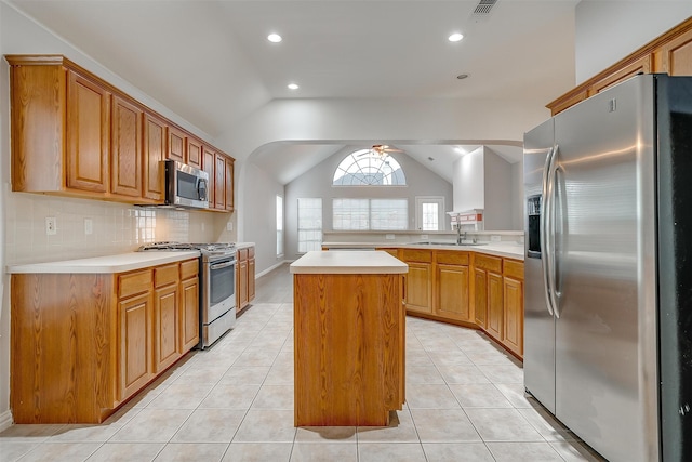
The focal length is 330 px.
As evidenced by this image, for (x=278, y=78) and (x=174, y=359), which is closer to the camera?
(x=174, y=359)

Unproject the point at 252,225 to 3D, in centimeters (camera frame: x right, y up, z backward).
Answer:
(-187, 11, -667)

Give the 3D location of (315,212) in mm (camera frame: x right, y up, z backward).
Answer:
(-963, 575, -10422)

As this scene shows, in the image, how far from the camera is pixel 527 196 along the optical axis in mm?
2092

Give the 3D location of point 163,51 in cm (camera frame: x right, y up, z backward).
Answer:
(-156, 154, -285)

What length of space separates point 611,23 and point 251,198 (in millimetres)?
5830

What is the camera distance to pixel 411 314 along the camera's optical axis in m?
4.12

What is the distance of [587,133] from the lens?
1.57 meters

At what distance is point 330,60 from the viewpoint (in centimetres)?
352

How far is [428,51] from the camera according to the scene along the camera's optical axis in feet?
11.0

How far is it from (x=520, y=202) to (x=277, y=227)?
6.15m

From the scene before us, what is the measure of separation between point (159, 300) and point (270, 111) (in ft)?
10.2

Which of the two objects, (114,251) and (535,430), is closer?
(535,430)

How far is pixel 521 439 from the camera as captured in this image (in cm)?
174

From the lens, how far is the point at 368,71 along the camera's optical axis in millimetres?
3754

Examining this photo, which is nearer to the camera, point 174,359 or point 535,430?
point 535,430

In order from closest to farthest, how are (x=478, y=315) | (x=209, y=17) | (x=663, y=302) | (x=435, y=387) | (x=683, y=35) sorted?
(x=663, y=302)
(x=683, y=35)
(x=435, y=387)
(x=209, y=17)
(x=478, y=315)

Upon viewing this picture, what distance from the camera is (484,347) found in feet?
10.0

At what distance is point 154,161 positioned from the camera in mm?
2855

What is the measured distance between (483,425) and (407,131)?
3.62m

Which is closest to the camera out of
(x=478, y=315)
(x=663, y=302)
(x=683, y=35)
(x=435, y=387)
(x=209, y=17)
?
(x=663, y=302)

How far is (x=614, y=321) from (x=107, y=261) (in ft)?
9.08

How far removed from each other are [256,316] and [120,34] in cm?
305
